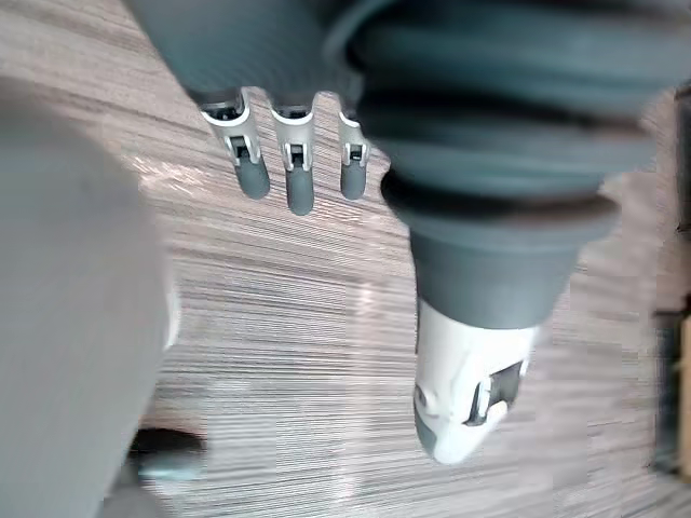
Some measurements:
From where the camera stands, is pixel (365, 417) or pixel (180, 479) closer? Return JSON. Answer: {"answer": "pixel (180, 479)"}
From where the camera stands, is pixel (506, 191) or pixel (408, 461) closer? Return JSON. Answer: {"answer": "pixel (506, 191)"}
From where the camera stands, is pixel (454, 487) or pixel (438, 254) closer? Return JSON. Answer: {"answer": "pixel (438, 254)"}
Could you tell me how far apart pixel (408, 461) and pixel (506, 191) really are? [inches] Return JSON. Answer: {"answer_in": 33.1}
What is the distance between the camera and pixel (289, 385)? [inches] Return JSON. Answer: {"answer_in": 25.0}
